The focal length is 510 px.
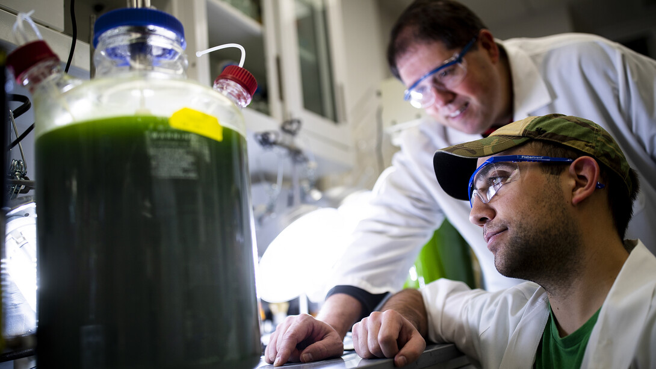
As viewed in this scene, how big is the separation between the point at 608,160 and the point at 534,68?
63cm

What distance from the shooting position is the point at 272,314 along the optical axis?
2.12m

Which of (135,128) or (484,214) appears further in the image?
(484,214)

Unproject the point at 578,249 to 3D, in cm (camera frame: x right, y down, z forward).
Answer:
(48, 12, 97)

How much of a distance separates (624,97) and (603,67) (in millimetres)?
107

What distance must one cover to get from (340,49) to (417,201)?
3.34ft

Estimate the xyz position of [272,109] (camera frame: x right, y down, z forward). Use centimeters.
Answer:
(-19, -26, 177)

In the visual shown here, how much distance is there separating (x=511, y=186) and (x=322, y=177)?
1594mm

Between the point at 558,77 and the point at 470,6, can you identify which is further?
the point at 470,6

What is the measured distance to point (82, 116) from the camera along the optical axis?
0.58 metres

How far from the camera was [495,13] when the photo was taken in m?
4.11

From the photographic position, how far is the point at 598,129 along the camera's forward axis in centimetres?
101

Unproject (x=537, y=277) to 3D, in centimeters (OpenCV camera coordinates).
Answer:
(41, 18, 99)

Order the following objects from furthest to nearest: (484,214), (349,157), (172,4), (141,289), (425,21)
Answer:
1. (349,157)
2. (425,21)
3. (172,4)
4. (484,214)
5. (141,289)

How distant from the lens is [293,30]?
2.00 metres

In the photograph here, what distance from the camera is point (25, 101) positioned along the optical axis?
86cm

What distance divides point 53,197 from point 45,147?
0.22 ft

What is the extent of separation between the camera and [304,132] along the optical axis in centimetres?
192

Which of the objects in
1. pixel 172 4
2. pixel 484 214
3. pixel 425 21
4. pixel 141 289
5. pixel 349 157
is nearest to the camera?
pixel 141 289

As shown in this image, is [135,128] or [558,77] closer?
[135,128]

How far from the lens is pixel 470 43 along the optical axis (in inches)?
59.0

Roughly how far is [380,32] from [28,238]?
3265 millimetres

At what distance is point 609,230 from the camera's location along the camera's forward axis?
1.01 meters
